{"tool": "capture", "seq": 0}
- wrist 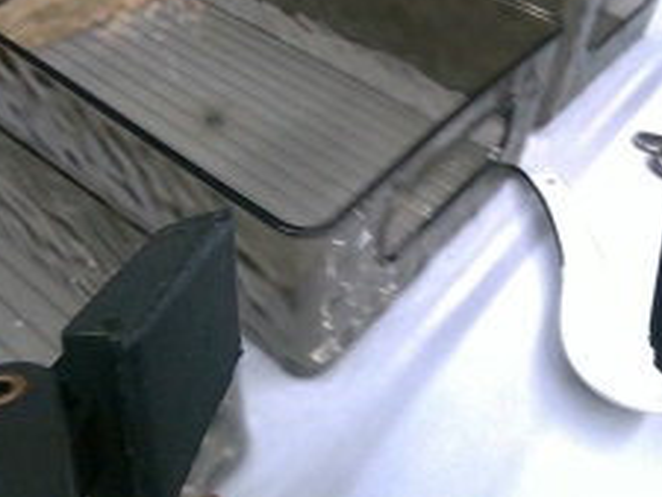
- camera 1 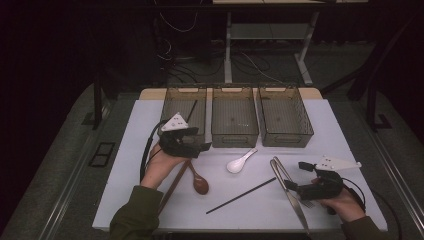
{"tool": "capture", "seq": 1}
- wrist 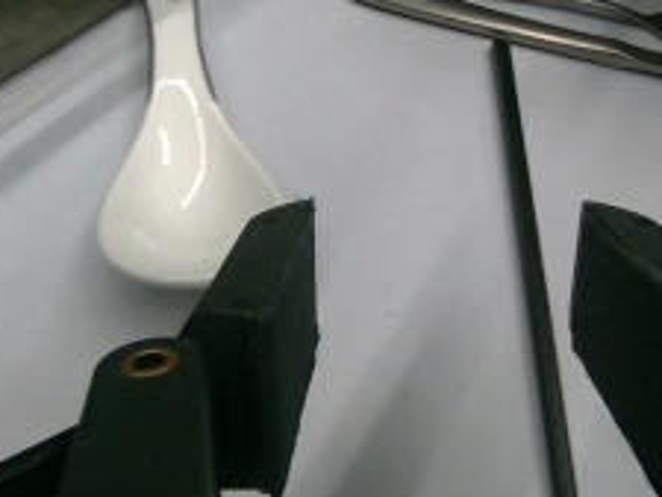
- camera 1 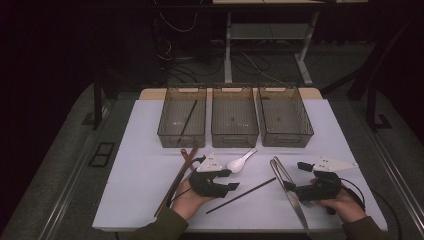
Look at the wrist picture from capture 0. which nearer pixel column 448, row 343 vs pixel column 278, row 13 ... pixel column 448, row 343
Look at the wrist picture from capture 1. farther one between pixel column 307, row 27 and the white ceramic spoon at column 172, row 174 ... pixel column 307, row 27
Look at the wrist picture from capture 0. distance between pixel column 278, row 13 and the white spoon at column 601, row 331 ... 236 millimeters
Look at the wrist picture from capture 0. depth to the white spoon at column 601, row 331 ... 226 millimeters
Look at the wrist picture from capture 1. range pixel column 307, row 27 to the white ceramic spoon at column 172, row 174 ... 88 millimeters
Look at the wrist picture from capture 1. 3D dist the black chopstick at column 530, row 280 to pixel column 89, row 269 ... 112 millimeters
